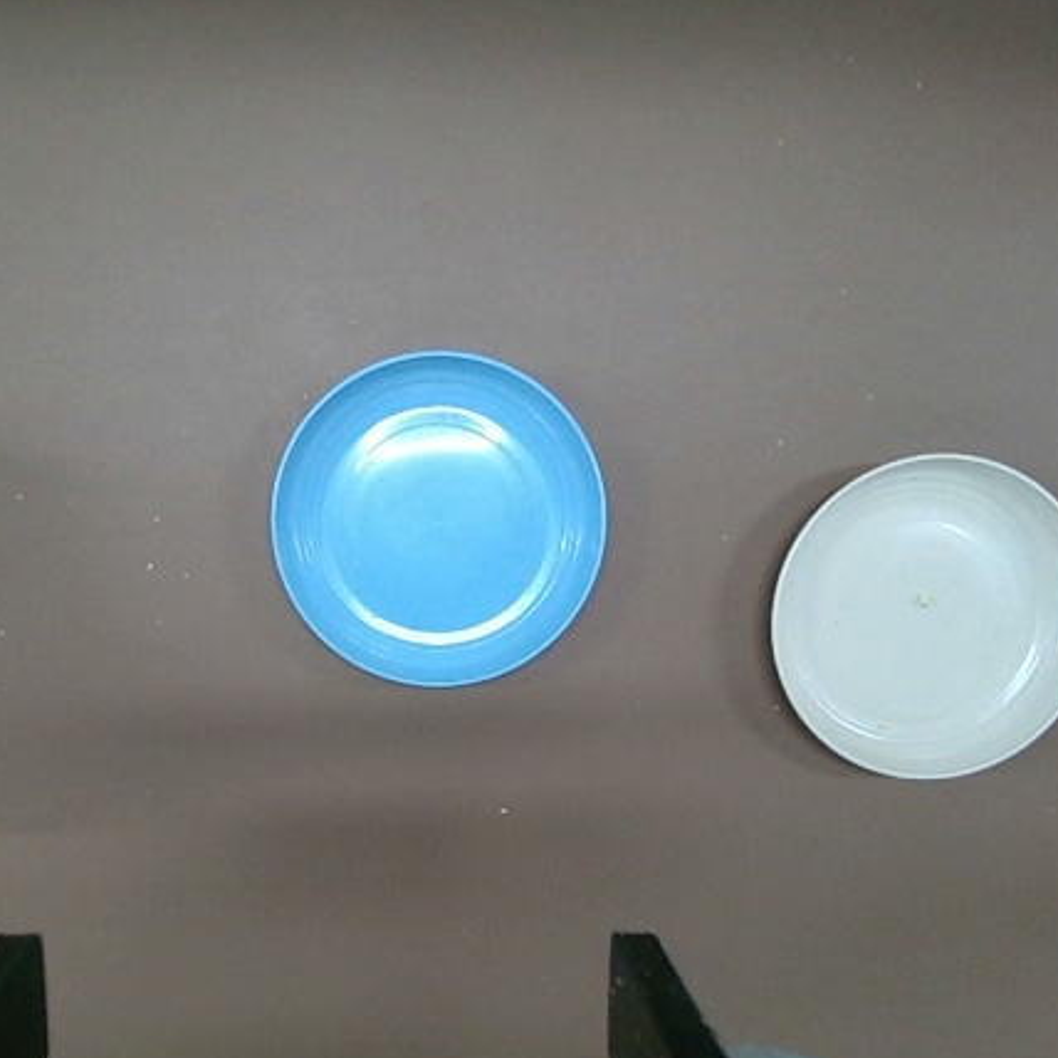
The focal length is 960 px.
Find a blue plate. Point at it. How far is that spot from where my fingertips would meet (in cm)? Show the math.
Where the fingertips would meet: at (331, 953), depth ≈ 16.4 cm
Blue plate: at (441, 512), depth ≈ 58.5 cm
Ahead = object depth - fingertip depth = 58.5 - 16.4 = 42.1 cm
Right of the fingertips ≈ 4.1 cm
Down from the fingertips ≈ -11.0 cm
Total distance = sqrt(ahead^2 + right^2 + down^2) = sqrt(42.1^2 + 4.1^2 + (-11.0)^2) = 43.7 cm
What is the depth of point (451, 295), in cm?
58.1
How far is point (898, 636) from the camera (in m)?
0.592
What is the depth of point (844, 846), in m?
0.612
